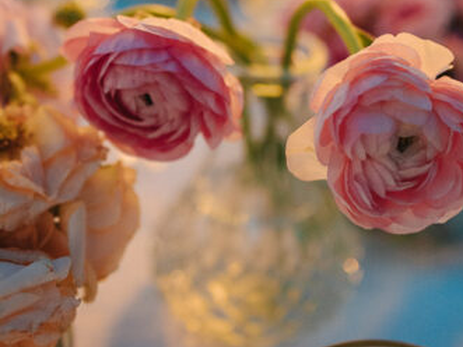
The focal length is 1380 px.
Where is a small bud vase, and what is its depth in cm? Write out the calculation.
Pixel: (258, 225)
Endpoints: (235, 343), (302, 46)
Apparent size = sqrt((302 - 235)**2 + (343 - 46)**2) = 304 px
Real size ~ 12.3 cm
Distance from the camera = focal length * real size / apparent size = 1380 * 12.3 / 304 = 55.8 cm
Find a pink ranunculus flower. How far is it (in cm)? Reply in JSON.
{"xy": [396, 137], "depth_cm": 40.2}
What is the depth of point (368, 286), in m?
0.59
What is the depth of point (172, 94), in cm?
42.7
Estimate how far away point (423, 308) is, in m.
0.58
